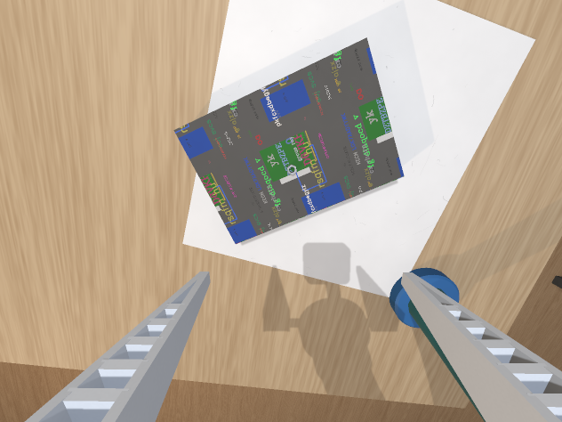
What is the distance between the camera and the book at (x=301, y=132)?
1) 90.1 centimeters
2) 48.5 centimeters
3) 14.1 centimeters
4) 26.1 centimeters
4
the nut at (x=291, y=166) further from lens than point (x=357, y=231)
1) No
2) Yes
1
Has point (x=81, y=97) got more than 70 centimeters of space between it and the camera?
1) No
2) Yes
1
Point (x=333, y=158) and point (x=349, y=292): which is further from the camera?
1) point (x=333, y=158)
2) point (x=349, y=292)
2
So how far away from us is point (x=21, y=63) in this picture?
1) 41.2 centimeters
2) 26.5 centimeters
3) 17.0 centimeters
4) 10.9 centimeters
2
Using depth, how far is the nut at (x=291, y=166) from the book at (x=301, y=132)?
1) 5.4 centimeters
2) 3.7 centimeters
2
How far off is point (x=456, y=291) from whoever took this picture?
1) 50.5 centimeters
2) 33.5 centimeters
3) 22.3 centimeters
2
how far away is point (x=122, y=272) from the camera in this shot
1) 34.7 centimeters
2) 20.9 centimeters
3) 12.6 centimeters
1
